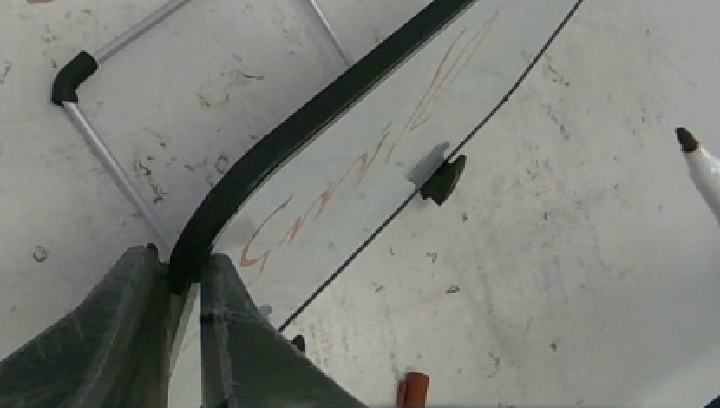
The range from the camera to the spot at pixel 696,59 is 682 mm.
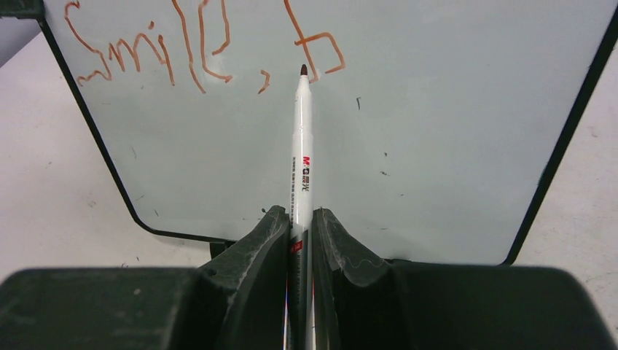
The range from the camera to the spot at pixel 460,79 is 160 mm.
